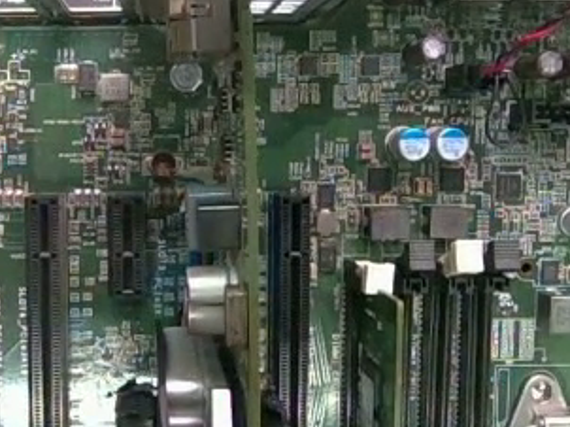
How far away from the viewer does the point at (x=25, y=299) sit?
18.5 centimeters
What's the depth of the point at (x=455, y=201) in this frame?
20.2 centimeters
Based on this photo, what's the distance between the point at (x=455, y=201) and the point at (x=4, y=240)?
11.7 centimeters
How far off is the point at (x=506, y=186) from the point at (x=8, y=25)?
13.4 centimeters
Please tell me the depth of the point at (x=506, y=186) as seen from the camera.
20.2 centimeters
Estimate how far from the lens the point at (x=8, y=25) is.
17.7 centimeters
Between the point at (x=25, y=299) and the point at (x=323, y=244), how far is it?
7.8 centimeters
